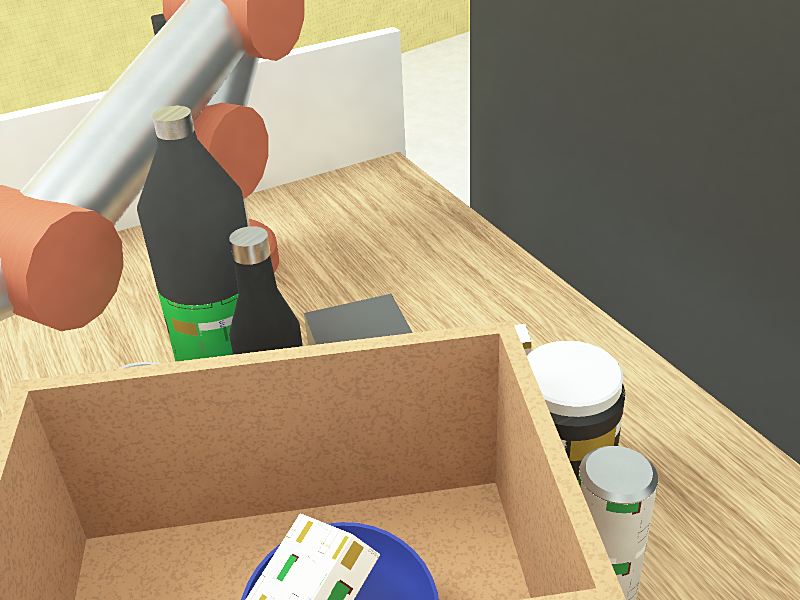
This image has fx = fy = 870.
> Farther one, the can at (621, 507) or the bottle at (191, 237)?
the bottle
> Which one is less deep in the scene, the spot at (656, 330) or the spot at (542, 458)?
the spot at (542, 458)
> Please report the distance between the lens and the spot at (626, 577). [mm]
628 mm
